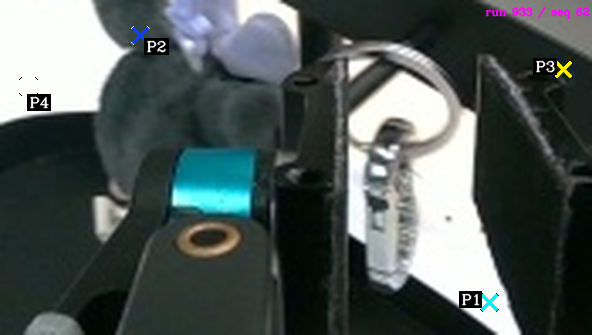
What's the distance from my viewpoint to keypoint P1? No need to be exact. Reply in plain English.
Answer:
Roughly 30 cm.
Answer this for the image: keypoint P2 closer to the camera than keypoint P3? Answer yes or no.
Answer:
No.
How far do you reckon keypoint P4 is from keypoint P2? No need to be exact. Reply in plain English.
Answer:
Just about 19 cm.
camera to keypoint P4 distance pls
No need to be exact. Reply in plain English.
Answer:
37 cm from the camera.
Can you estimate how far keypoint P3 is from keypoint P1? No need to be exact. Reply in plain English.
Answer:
It's about 20 cm.
